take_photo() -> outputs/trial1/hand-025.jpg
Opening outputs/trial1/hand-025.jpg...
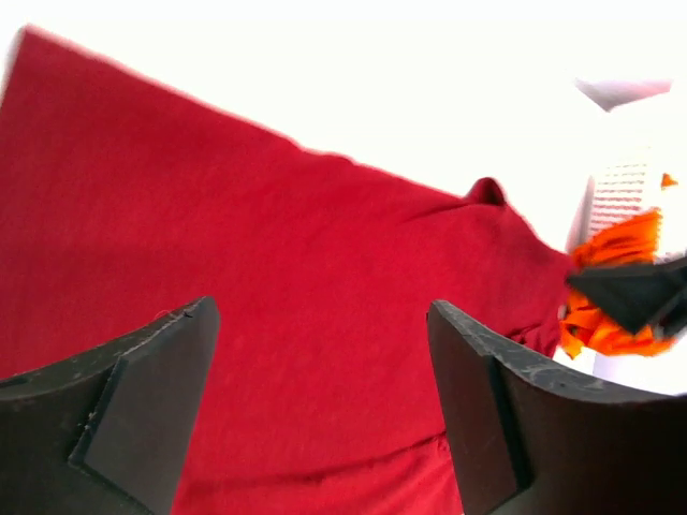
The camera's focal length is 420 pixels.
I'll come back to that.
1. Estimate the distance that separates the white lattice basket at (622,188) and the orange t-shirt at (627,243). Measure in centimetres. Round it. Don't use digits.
eight centimetres
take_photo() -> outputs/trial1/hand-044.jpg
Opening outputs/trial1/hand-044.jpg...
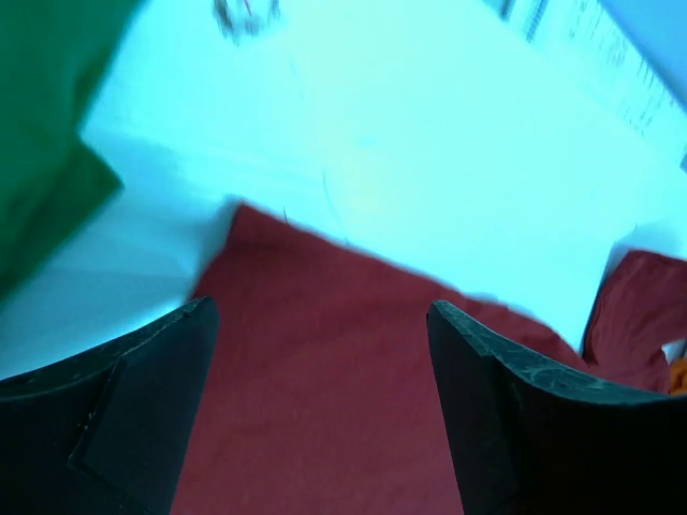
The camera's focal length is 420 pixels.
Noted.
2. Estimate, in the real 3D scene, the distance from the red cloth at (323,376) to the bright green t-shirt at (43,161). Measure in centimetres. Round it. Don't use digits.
fifteen centimetres
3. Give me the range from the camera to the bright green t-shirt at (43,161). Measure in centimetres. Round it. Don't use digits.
ten centimetres
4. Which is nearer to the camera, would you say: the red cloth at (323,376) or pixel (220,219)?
pixel (220,219)
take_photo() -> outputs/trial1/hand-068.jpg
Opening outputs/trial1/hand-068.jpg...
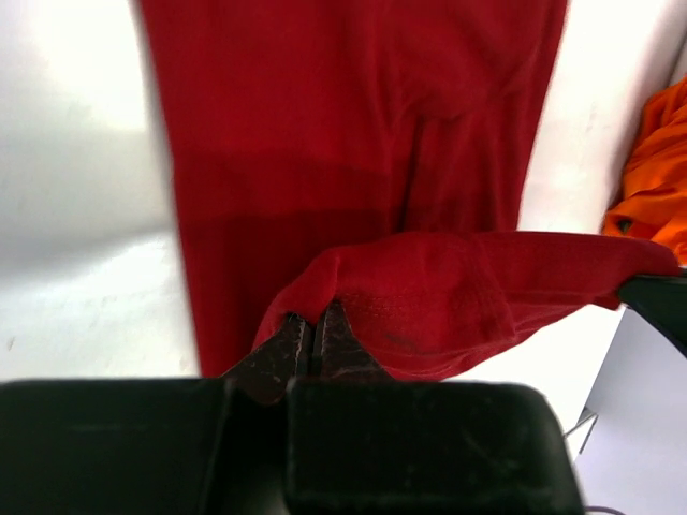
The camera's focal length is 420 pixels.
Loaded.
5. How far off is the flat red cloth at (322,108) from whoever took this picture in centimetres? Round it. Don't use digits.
nineteen centimetres
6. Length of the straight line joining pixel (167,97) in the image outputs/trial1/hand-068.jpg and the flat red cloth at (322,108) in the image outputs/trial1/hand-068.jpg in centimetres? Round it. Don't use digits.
seven centimetres
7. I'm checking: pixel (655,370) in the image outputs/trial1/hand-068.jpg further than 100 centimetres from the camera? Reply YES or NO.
NO
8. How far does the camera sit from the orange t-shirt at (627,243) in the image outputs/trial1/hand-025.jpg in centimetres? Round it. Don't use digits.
fifty-five centimetres
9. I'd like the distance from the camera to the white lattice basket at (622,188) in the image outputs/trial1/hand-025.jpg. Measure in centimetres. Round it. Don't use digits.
fifty-seven centimetres
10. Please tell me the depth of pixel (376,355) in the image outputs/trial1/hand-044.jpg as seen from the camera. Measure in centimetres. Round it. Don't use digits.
twenty-three centimetres
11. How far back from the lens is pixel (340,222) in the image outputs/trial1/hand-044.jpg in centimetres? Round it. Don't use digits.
nineteen centimetres
